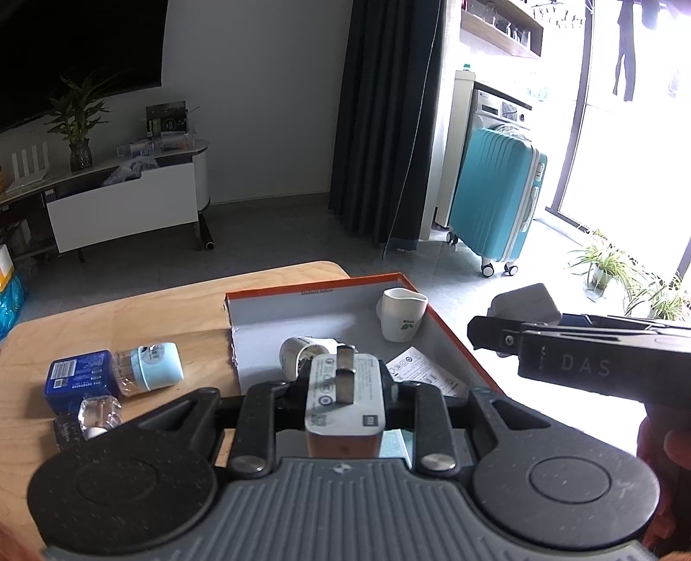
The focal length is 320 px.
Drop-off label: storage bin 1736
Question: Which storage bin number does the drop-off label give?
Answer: The label gives storage bin 1736.

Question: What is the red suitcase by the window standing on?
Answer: The suitcase is teal, not red; it's on the floor.

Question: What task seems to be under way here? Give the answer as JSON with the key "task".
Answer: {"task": "using a gripper to pick up or place a small object over an open box on a table"}

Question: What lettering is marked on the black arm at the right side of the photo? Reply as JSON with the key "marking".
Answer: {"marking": "DAS"}

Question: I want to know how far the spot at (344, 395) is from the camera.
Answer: About 10 cm

